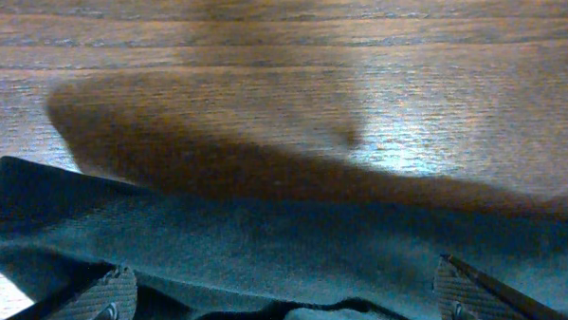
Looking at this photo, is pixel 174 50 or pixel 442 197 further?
pixel 442 197

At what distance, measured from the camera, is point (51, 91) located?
88 mm

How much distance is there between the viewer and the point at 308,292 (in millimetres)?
107

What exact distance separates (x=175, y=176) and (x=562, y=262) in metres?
0.15

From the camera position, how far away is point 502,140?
0.11 meters

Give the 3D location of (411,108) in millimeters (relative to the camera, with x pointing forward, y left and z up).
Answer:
(101, -42, 17)

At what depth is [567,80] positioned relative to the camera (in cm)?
10.1

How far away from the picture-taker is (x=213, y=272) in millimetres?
97

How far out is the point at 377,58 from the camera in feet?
0.30

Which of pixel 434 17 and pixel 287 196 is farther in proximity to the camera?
pixel 287 196

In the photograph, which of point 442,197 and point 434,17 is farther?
point 442,197

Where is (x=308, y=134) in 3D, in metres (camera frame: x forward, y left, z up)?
(0.103, -0.008, 0.009)

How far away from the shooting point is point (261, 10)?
3.22 inches

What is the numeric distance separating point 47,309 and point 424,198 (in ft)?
0.40

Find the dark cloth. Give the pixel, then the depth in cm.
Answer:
[266,244], 9.9 cm

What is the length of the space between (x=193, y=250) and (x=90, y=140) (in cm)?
4.7

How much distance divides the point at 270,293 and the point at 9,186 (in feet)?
0.27

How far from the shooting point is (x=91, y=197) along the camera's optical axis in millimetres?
86
